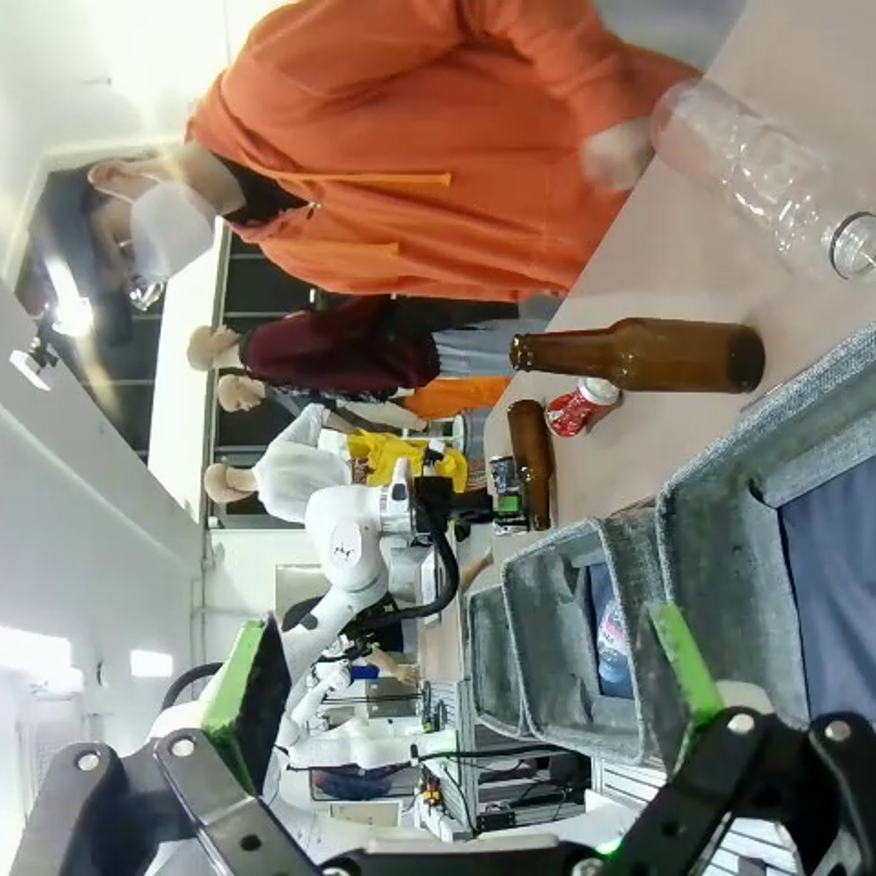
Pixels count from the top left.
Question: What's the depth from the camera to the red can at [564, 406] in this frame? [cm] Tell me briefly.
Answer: Approximately 77.4 centimeters.

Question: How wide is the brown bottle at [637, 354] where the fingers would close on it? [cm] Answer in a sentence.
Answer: It measures about 5.1 centimeters.

